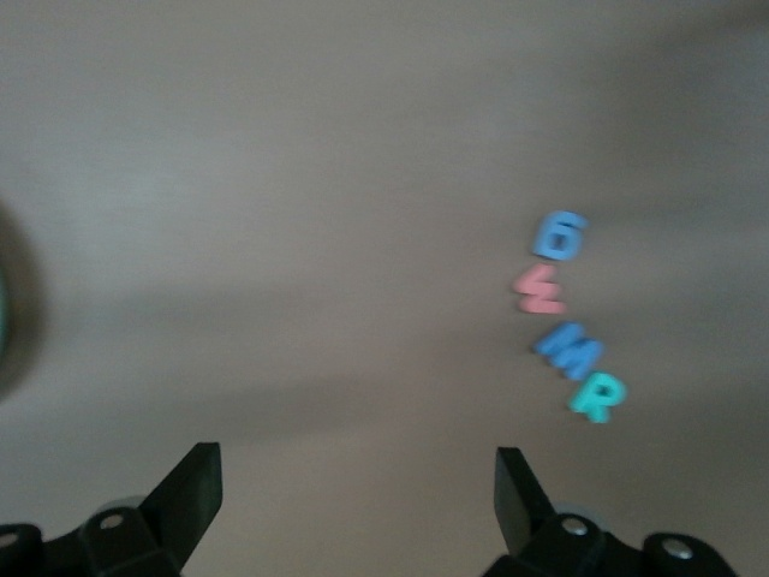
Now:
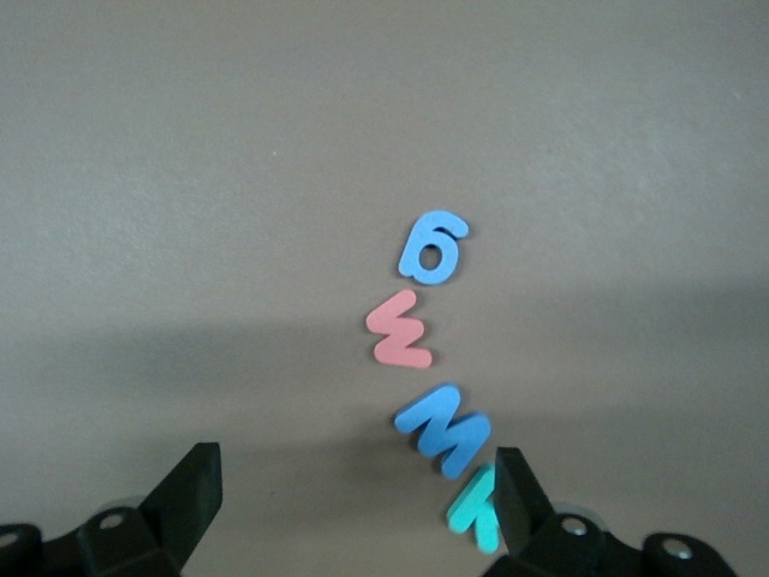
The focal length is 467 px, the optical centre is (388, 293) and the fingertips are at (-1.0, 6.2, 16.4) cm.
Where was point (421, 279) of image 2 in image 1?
[553, 256]
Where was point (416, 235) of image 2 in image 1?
[547, 227]
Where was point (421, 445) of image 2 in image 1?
[551, 361]
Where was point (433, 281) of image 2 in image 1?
[563, 258]
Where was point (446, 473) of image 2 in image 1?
[569, 376]
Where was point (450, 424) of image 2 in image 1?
[574, 347]
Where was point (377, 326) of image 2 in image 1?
[521, 288]
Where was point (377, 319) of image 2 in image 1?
[521, 283]
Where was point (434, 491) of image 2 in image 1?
[560, 388]
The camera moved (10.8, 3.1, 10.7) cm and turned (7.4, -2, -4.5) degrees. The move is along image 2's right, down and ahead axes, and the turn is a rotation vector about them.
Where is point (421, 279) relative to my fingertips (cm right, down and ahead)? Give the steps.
Match in image 1: (553, 256)
Lens distortion: small
Without the rotation = (553, 256) rotated by (-7.4, 2, 4.5) degrees = (572, 330)
Disparity in x = 572 - 421 = 151 px
Pixels from centre = 572 - 388 = 184 px
Depth = (focal length × move right - pixels from centre × move ahead) / disparity = (467 × 10.8 - 184 × 10.7) / 151 = (5043.6 - 1968.8) / 151 = 3074.8 / 151 = 20.4 cm
Right of the camera = (x - centre x) × depth / focal length = (421 - 388) × 20.4 / 467 = 1.4 cm
Down from the camera = (y - centre y) × depth / focal length = (279 - 293) × 20.4 / 467 = -0.6 cm
From the fingertips = (right, down, depth) - fingertips = (1.4, -0.6, 20.4) - (-1.0, 6.2, 16.4) = (2.4, -6.8, 4.0) cm
Would closing now pinch that exact spot? no
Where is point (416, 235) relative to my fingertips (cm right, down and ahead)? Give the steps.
Match in image 1: (547, 227)
Lens distortion: small
Without the rotation = (547, 227) rotated by (-7.4, 2, 4.5) degrees = (566, 301)
Disparity in x = 566 - 416 = 150 px
Pixels from centre = 566 - 388 = 178 px
Depth = (focal length × move right - pixels from centre × move ahead) / disparity = (467 × 10.8 - 178 × 10.7) / 150 = (5043.6 - 1904.6) / 150 = 3139 / 150 = 20.9 cm
Right of the camera = (x - centre x) × depth / focal length = (416 - 388) × 20.9 / 467 = 1.3 cm
Down from the camera = (y - centre y) × depth / focal length = (235 - 293) × 20.9 / 467 = -2.6 cm
From the fingertips = (right, down, depth) - fingertips = (1.3, -2.6, 20.9) - (-1.0, 6.2, 16.4) = (2.3, -8.8, 4.5) cm
Would closing now pinch that exact spot? no
